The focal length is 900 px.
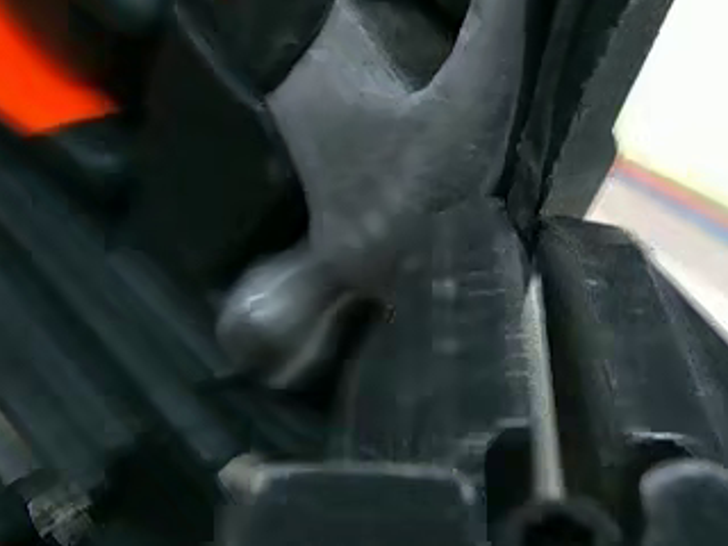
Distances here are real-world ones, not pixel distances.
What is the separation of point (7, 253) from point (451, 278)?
118 mm

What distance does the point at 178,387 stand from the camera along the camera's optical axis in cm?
15.8

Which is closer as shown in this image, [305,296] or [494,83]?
[494,83]

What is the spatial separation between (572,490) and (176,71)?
0.101 m

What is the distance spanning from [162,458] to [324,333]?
3.7 centimetres

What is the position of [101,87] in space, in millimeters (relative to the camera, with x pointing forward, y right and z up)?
(180, -51, 36)

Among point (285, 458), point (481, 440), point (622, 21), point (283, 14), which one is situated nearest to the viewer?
point (481, 440)

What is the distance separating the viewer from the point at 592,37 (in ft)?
0.308

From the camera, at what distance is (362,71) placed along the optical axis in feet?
0.376

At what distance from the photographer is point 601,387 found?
0.233 feet

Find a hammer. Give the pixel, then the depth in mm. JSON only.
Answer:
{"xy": [401, 123], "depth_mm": 111}

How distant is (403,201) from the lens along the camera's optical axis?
0.117 m

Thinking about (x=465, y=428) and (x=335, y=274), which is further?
(x=335, y=274)

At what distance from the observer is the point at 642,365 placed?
72 mm

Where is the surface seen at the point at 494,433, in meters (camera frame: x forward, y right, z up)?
(0.067, 0.010, -0.012)

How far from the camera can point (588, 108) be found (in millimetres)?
100

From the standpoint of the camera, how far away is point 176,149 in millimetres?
155

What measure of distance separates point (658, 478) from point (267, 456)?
0.099 m
